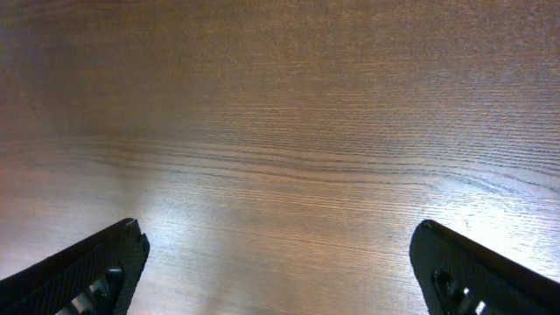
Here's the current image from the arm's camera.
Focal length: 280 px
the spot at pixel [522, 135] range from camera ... 21cm
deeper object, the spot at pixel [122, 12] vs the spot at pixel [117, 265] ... the spot at pixel [122, 12]
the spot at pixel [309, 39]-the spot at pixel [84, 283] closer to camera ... the spot at pixel [84, 283]
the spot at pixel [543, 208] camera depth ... 22cm
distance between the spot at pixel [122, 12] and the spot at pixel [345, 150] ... 25cm
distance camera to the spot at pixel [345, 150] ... 25cm
